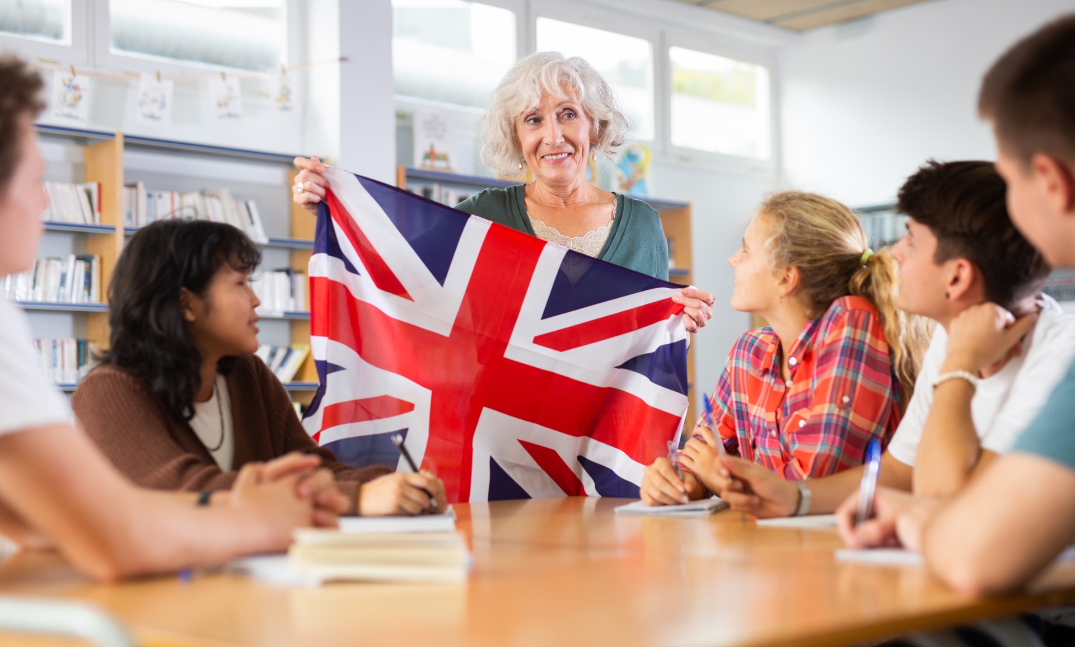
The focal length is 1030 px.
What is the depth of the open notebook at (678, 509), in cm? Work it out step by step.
Opposite edges: (614, 510), (728, 505)
Physical size: about 22.3 cm
Apparent size = sqrt((728 - 614)^2 + (510 - 505)^2) = 114 px
Depth = focal length * physical size / apparent size = 1030 * 22.3 / 114 = 201.5 cm
